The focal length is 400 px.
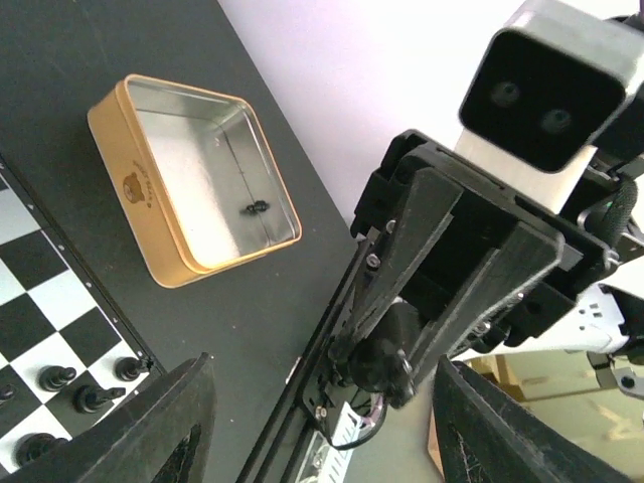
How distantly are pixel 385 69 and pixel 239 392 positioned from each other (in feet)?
1.746

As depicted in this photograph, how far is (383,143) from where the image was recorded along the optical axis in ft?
2.268

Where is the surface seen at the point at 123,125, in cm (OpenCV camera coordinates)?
(-16.8, -9.9, 32.7)

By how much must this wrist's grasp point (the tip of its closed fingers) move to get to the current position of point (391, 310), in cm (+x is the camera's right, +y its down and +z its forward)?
(2.4, -1.0, 4.5)

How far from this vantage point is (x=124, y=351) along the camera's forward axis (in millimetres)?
286

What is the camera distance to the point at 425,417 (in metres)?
0.714

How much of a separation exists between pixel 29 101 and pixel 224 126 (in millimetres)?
220

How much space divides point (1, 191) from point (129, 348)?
0.135 meters

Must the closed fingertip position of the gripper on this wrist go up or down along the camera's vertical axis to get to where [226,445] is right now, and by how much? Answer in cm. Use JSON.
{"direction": "down", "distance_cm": 14.7}

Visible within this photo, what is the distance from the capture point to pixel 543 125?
0.426 ft

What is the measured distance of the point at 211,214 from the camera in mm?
433

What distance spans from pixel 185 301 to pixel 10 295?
5.68 inches

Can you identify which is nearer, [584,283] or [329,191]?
[584,283]

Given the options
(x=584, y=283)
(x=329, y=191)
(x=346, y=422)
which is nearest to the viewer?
(x=584, y=283)

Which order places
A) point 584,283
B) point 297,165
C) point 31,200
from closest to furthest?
point 584,283, point 31,200, point 297,165

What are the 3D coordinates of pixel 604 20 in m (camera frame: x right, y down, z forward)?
(0.083, -0.066, 0.116)

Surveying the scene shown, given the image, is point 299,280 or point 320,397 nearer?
point 320,397

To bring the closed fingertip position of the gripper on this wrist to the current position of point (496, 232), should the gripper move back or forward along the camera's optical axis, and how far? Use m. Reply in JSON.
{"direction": "forward", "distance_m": 0.059}

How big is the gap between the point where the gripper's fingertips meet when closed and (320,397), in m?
0.407

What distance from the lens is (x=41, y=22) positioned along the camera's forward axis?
0.342m

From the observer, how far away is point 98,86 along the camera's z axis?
36.9cm

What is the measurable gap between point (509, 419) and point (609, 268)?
0.127 metres

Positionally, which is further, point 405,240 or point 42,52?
point 42,52

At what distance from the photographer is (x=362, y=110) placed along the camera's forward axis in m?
0.677

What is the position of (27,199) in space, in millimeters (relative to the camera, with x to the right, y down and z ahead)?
(-202, -30, 267)

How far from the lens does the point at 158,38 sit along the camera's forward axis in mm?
467

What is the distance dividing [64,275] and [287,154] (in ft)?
1.369
